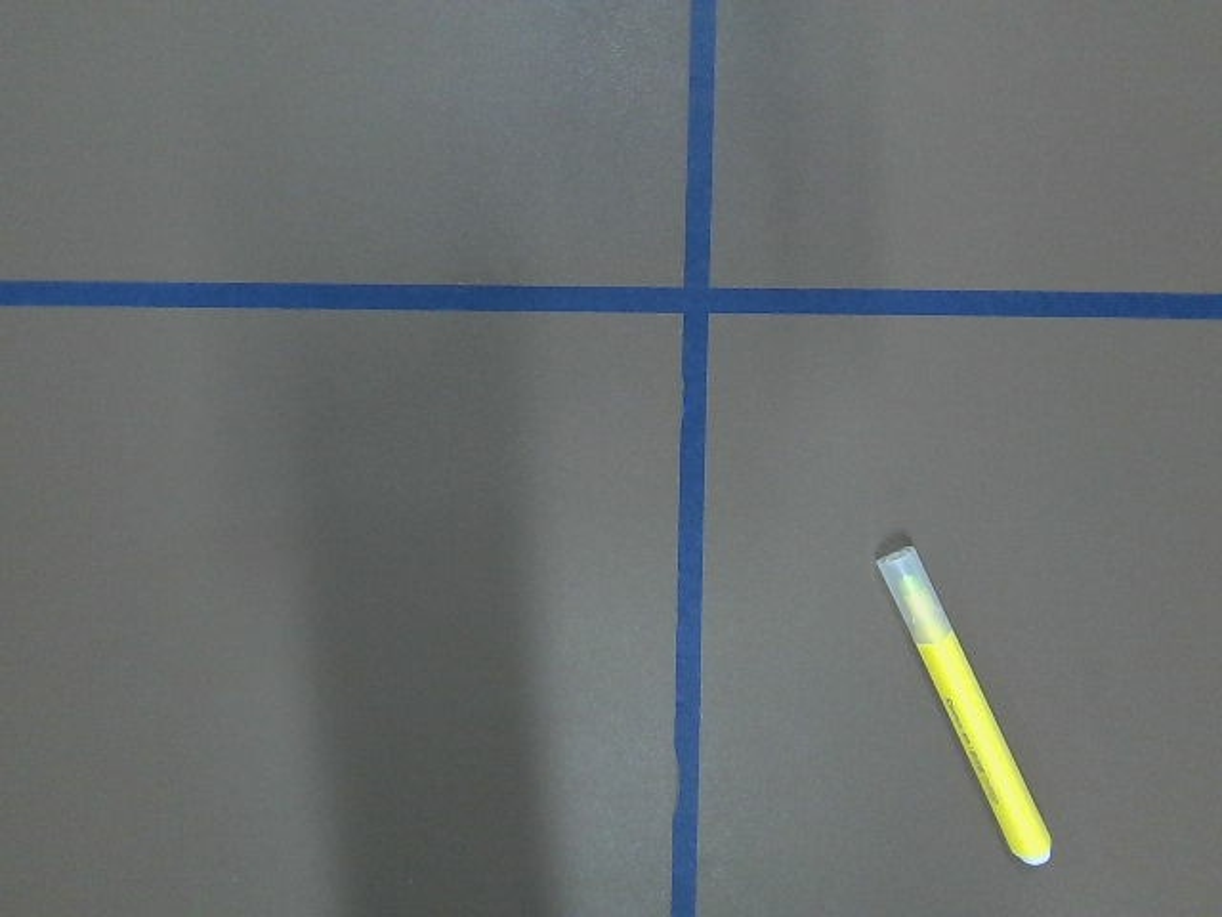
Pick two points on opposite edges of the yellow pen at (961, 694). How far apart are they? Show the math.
True size ≈ 13.8 cm
Opposite edges: (895, 552), (1040, 864)
Size in the image = √((1040 - 895)² + (864 - 552)²) = 344 px
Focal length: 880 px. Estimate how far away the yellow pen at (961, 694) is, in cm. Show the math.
Distance from the camera = focal length · true size / size in the image = 880 · 13.8 / 344 = 35.3 cm
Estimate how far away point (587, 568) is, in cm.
35.5
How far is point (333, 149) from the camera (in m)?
0.349
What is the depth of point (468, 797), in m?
0.361
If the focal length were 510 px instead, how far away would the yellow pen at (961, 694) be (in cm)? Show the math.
Distance from the camera = focal length · true size / size in the image = 510 · 13.8 / 344 = 20.5 cm
